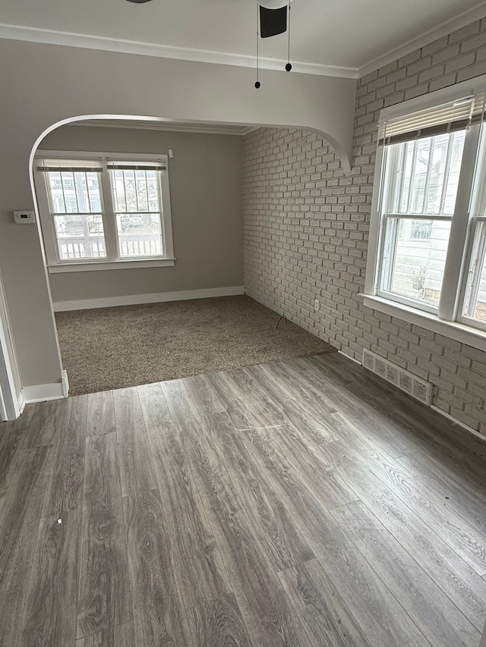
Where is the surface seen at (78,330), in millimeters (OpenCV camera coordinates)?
(-2060, 86, 4582)

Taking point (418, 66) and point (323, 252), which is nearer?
point (418, 66)

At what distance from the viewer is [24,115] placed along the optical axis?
7.88 feet

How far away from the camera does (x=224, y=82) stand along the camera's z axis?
2.76m

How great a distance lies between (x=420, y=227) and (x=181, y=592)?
8.96 feet

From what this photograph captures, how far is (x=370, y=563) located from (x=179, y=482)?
3.39 ft

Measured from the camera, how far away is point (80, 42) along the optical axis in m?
2.41

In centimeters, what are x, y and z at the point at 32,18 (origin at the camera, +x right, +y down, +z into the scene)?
(-125, -181, 217)

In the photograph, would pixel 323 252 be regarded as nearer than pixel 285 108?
No

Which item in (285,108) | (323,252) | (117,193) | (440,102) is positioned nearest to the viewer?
(440,102)

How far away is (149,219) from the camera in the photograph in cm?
558

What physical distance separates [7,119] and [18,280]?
1052 mm

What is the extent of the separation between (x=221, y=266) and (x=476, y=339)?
4.37m

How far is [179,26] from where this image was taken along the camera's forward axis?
229 cm

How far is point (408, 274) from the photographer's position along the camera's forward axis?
2.94 metres

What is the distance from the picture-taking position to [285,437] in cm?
245

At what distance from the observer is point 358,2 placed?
2035mm

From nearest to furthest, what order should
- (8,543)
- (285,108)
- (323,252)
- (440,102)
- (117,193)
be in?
(8,543), (440,102), (285,108), (323,252), (117,193)

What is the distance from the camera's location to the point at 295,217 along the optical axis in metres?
4.40

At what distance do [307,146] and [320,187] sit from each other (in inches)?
21.5

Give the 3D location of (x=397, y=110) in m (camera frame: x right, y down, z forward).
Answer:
(1.17, -1.61, 2.76)

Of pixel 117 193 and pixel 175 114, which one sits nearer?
pixel 175 114

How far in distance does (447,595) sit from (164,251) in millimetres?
5273
